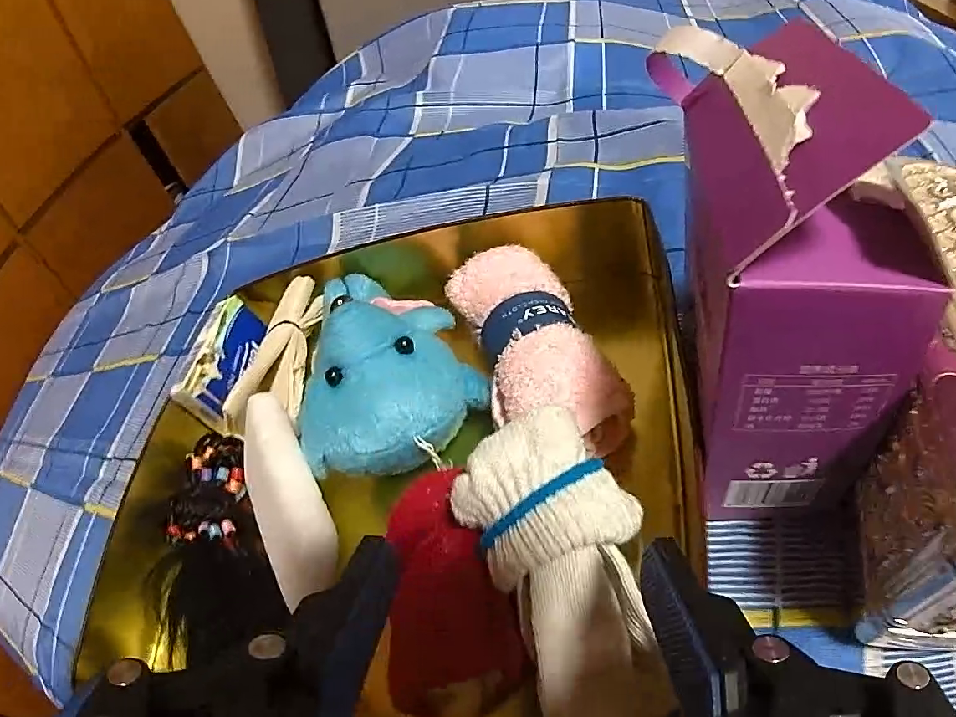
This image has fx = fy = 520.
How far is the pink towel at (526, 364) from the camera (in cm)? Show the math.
Real size ≈ 4.3 cm
Edges: (492, 386), (580, 330)
Apparent size = √((580 − 492)² + (386 − 330)²) = 104 px
Distance = focal length × real size / apparent size = 520 × 4.3 / 104 = 21.5 cm
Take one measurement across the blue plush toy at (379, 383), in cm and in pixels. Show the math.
Real size ≈ 7.6 cm
Edges: (312, 370), (487, 405)
Apparent size = √((487 − 312)² + (405 − 370)²) = 178 px
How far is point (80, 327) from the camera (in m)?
0.535
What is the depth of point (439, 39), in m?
0.564
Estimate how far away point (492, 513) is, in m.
0.166
